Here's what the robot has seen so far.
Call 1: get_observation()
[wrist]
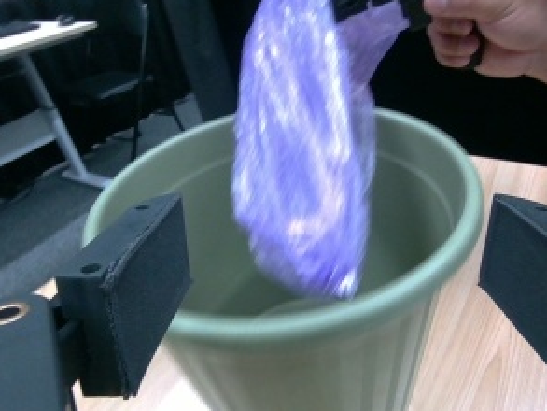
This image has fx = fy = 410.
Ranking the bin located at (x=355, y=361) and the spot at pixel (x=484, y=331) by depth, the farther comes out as the spot at pixel (x=484, y=331).
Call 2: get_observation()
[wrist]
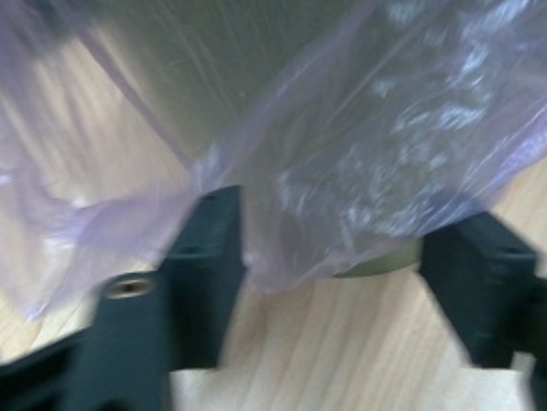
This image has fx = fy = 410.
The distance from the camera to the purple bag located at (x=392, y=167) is 8.9 centimeters.
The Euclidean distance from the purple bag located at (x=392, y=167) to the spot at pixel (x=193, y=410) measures 14.0 centimeters.
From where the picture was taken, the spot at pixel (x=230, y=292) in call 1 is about 33.1 centimeters away.
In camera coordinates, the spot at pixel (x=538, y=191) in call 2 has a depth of 20.8 centimeters.
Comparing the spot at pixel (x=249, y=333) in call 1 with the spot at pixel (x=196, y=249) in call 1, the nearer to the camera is the spot at pixel (x=249, y=333) in call 1.
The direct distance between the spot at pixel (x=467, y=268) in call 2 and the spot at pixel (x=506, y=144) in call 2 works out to 2.7 centimeters.
